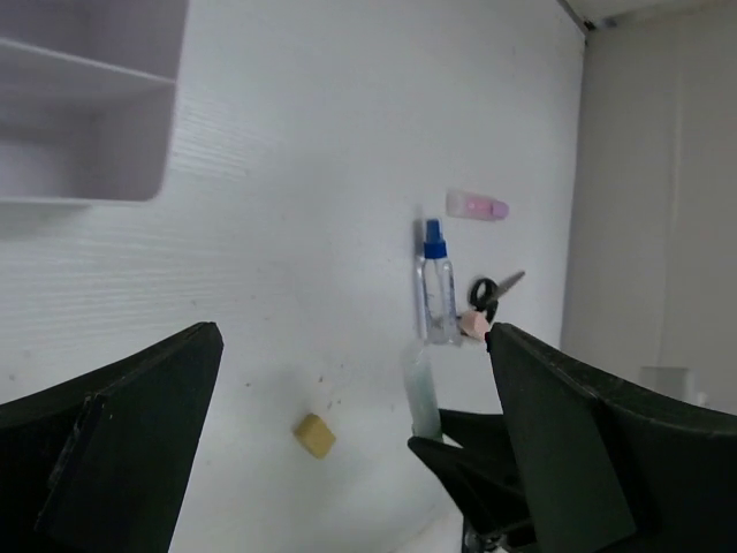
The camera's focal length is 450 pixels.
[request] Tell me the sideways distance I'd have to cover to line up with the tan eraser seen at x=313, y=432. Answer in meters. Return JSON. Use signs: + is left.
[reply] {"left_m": 0.040}
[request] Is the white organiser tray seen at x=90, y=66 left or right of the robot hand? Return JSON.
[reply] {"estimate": "left"}
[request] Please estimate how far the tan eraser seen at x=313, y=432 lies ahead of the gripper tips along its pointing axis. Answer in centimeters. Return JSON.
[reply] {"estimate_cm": 5.1}
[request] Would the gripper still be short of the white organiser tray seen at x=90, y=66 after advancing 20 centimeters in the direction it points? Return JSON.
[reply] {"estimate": false}
